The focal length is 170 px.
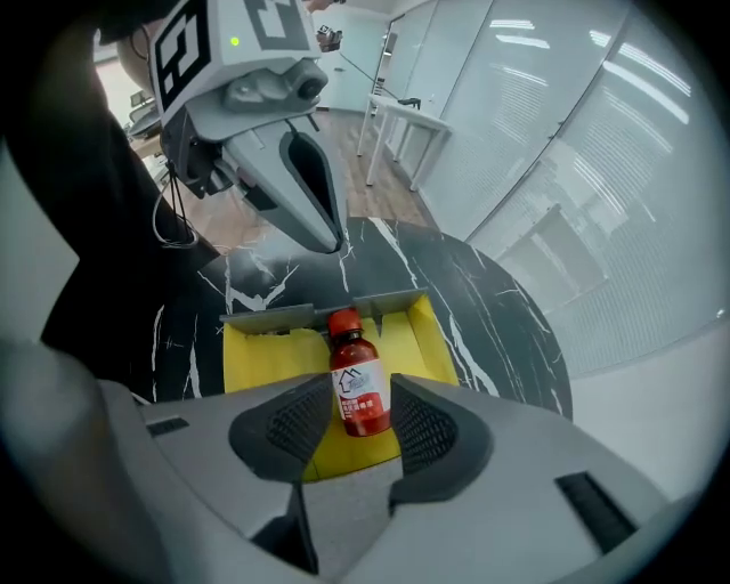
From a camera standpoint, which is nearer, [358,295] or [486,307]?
[358,295]

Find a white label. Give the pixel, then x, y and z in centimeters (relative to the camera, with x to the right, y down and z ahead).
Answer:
(357, 383), at (-0.5, 7.0, 11.9)

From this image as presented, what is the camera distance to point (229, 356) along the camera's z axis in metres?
0.116

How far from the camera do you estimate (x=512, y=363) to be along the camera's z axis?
0.207 m

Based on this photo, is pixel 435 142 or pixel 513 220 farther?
pixel 435 142

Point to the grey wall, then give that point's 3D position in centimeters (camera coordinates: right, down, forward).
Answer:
[267,317], at (-8.3, 2.4, 13.6)

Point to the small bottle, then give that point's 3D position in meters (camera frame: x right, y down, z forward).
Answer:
(362,405), at (-0.001, 0.085, 0.113)

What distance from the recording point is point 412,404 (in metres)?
0.082

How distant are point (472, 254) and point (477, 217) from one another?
1.091 metres

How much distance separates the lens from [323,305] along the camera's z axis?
0.636ft

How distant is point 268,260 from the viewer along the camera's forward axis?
0.671 feet

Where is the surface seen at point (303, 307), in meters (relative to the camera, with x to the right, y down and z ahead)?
(-0.049, 0.014, 0.137)

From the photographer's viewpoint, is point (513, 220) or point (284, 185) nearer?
point (284, 185)

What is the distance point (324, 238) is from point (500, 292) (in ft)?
1.035

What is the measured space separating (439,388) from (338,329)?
91 millimetres

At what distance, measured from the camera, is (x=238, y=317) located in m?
0.123

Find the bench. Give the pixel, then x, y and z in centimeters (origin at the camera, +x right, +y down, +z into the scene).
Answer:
(492, 319), at (20.3, 4.7, 23.4)

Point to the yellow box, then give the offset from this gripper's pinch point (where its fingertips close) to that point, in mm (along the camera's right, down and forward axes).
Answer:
(258, 354), offset (-100, 12, 46)

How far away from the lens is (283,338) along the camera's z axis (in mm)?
166

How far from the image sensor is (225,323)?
0.120 m

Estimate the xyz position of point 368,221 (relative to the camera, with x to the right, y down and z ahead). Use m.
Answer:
(0.008, -0.113, 0.272)

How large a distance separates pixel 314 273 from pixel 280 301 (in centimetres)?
5.4
